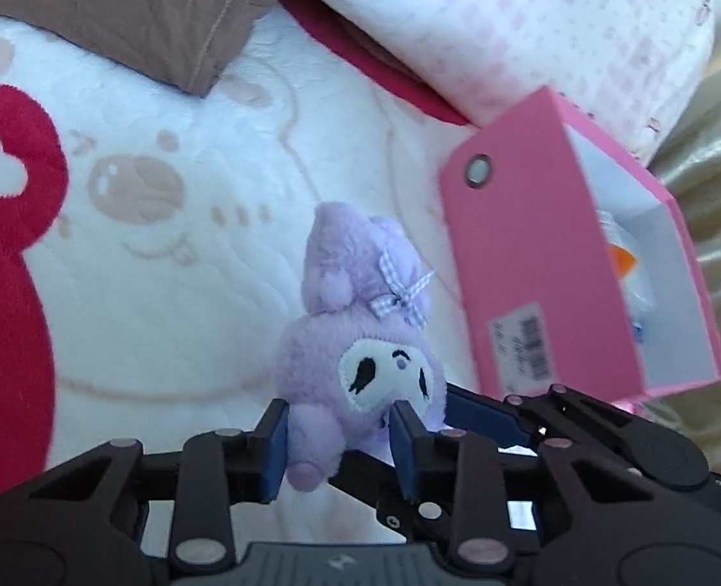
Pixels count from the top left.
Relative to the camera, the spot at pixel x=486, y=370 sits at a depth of 0.297 m.
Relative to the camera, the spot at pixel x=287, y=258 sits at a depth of 0.244 m.
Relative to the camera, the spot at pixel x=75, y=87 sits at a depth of 0.194 m.
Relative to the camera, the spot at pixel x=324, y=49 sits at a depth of 0.314 m.
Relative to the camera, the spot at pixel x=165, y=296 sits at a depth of 0.198 m.
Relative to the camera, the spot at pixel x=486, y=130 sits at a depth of 0.318 m.
